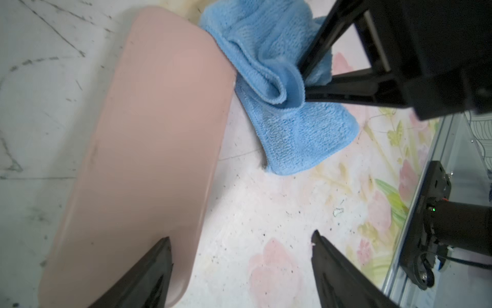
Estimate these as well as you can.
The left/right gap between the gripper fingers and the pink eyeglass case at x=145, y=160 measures 5.4 centimetres to the left.
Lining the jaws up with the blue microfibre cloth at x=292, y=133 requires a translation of 4.2 centimetres to the right and 3.4 centimetres up.
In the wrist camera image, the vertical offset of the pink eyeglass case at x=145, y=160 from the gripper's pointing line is 4.0 centimetres up.
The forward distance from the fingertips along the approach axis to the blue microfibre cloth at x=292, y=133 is 7.5 centimetres.
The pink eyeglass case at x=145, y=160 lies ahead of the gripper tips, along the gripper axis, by 2.2 centimetres.
